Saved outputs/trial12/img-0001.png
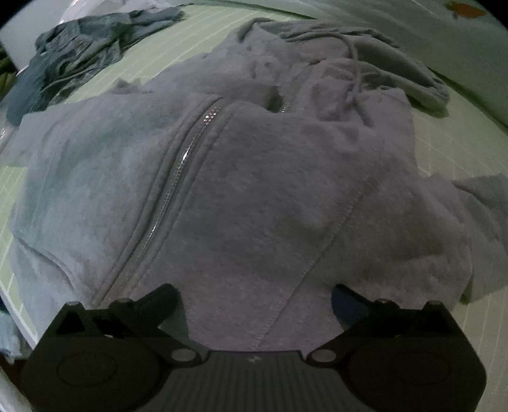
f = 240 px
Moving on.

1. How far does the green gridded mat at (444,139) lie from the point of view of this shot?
20.7 centimetres
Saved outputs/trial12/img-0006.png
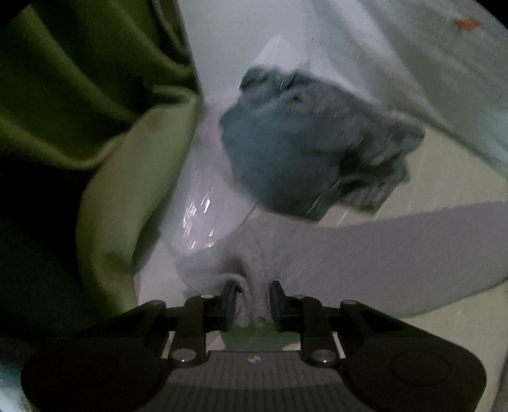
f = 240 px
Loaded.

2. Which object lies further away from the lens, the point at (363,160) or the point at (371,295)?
the point at (363,160)
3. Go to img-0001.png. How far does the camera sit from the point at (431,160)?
19.2 centimetres
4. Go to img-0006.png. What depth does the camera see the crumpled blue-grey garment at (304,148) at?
26.9 centimetres
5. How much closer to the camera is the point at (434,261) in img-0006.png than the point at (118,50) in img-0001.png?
5.4 centimetres
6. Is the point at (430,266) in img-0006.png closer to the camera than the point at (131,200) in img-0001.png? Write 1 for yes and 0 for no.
0
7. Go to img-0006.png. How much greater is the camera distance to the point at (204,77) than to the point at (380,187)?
8.5 centimetres
